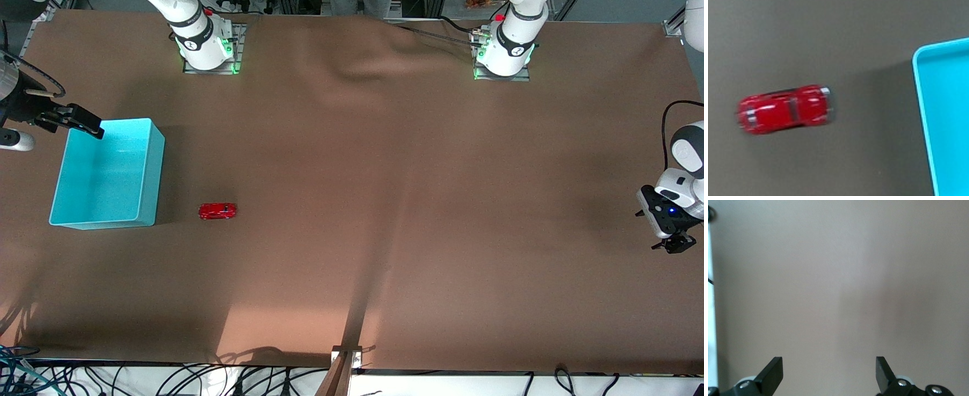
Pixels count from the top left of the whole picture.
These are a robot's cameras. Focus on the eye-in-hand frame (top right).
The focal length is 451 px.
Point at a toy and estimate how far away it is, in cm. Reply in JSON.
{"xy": [784, 109], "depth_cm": 47.0}
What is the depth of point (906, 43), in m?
0.503
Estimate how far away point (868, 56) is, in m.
0.502
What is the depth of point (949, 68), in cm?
50.9
